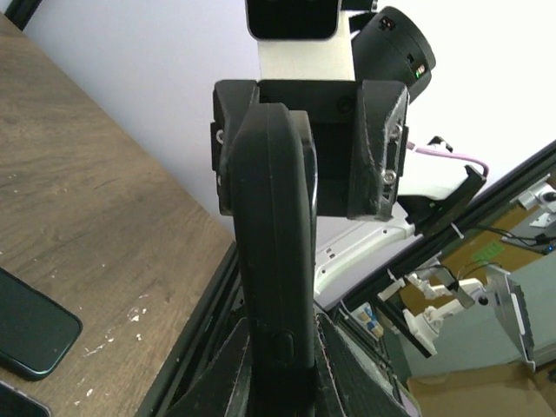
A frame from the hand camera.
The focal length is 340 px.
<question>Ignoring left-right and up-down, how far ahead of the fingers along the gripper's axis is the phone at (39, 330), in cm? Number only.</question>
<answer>18.3</answer>
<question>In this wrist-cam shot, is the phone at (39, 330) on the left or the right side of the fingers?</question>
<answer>left</answer>
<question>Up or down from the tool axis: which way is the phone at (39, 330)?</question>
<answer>down</answer>
